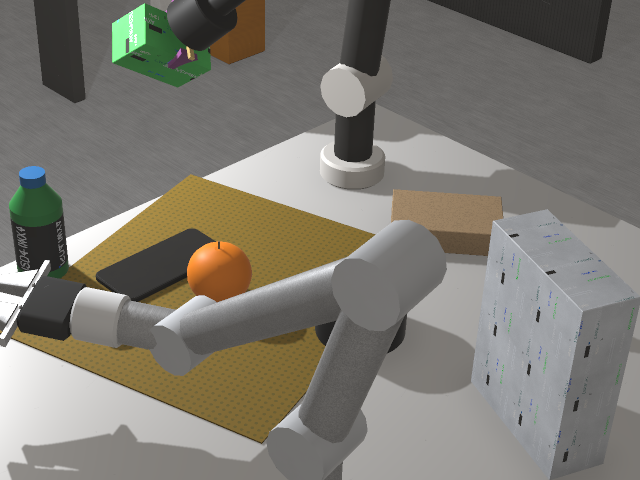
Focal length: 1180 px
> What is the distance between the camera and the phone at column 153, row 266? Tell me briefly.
Estimated at 1.45 m.
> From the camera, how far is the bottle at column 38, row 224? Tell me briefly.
Looks like 1.38 m.
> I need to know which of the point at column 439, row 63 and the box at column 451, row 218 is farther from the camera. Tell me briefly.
The point at column 439, row 63, I'd say.
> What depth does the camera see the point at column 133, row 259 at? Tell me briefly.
About 1.46 m.
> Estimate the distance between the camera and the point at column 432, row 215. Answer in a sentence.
It's 1.52 m away.
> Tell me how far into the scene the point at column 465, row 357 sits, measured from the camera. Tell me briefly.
Close to 1.34 m.
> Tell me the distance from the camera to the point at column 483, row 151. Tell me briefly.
Depth: 3.07 m.
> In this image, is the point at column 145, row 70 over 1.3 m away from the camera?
Yes
